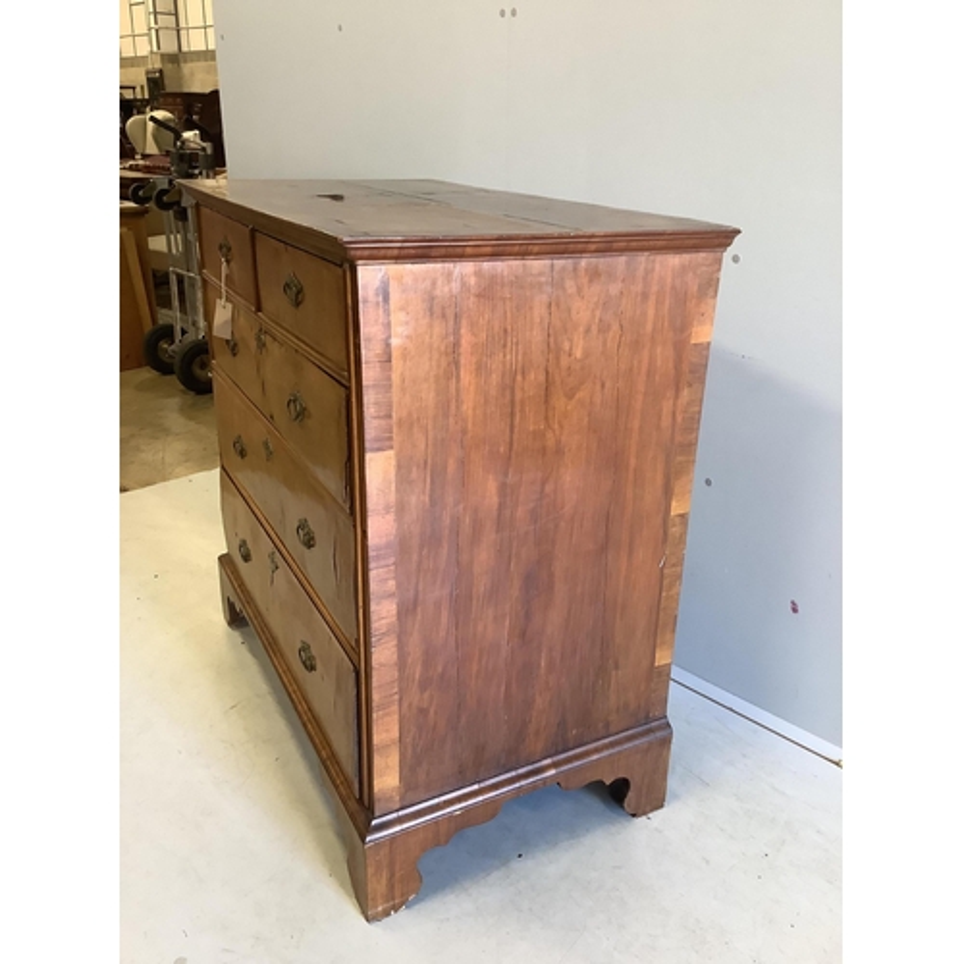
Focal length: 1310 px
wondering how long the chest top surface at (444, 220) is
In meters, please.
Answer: 0.83 m
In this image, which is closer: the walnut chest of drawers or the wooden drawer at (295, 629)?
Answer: the walnut chest of drawers
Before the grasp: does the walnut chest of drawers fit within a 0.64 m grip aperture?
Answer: nope
